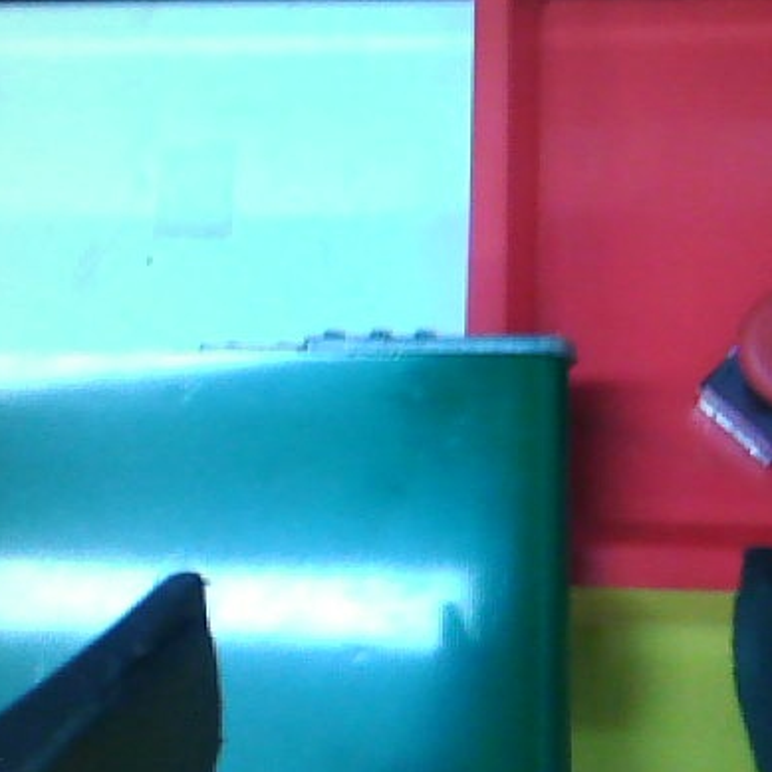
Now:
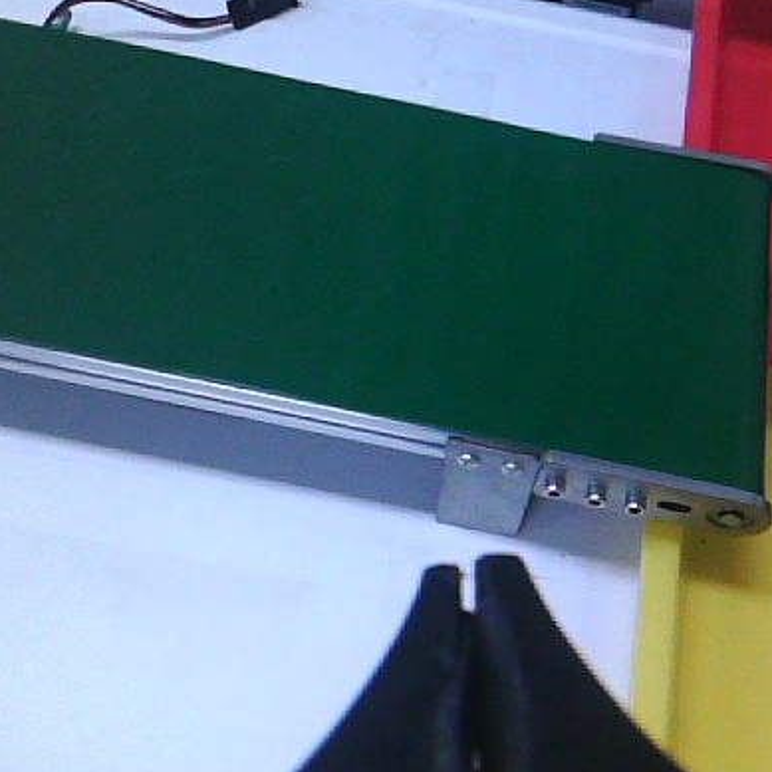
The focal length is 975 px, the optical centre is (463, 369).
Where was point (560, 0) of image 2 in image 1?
out of view
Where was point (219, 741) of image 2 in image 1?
out of view
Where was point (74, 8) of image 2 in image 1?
out of view
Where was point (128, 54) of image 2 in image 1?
out of view
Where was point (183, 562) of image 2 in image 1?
out of view
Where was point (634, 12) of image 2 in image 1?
out of view
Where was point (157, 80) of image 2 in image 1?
out of view
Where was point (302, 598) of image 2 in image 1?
out of view
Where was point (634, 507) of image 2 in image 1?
out of view
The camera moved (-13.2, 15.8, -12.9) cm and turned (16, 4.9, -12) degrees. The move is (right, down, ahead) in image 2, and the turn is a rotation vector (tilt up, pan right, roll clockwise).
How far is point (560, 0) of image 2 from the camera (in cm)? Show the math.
Same point in image 1: out of view, so can't triangulate
Depth ≈ 56.4 cm
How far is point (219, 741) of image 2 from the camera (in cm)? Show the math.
Same point in image 1: out of view, so can't triangulate
Depth ≈ 34.2 cm
